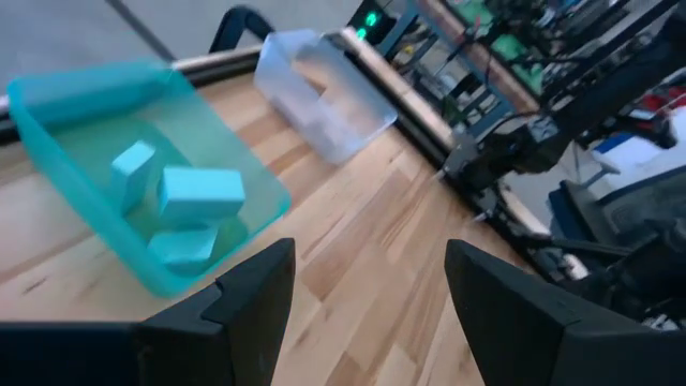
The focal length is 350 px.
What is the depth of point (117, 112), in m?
0.319
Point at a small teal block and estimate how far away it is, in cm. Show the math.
Pixel: (200, 192)
Edges: (159, 196), (244, 196)
Span in the image = 244 − 159 = 85 px
True span ≈ 6.3 cm
Depth = focal length × true span ÷ span in the image = 350 × 6.3 ÷ 85 = 25.9 cm
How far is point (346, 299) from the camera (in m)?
0.367
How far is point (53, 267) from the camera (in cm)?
24.1
